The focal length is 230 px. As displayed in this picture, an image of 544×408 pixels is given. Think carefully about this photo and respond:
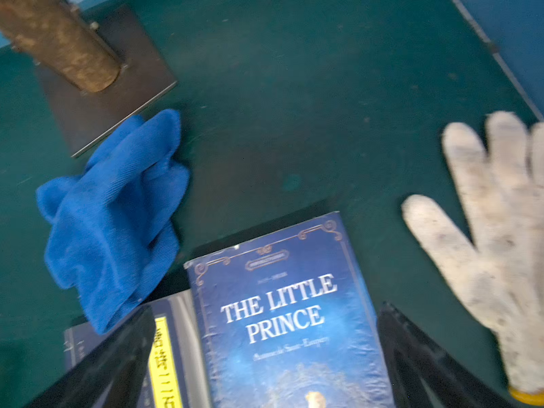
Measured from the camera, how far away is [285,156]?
9.44 inches

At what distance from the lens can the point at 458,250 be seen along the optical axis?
21.0 cm

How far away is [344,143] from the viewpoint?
239 mm

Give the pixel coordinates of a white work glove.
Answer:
(516, 230)

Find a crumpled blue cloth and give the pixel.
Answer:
(115, 218)

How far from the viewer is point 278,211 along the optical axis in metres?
0.23

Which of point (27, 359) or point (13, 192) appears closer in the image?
point (27, 359)

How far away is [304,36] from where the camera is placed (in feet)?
0.88

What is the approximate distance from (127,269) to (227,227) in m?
0.09

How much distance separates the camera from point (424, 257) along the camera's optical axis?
215 mm

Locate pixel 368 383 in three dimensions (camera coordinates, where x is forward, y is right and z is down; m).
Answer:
(0.191, 0.077, 0.134)

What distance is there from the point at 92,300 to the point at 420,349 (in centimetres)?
23.6

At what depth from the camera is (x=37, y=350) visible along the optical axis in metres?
0.21

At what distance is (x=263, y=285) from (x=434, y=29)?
1.030 feet

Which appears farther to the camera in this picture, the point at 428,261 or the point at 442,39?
the point at 442,39

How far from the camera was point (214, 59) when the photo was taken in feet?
0.88

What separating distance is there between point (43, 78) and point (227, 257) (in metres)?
0.33

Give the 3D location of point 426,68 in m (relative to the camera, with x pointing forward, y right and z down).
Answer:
(0.251, 0.164, -0.134)

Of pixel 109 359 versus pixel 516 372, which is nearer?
pixel 109 359
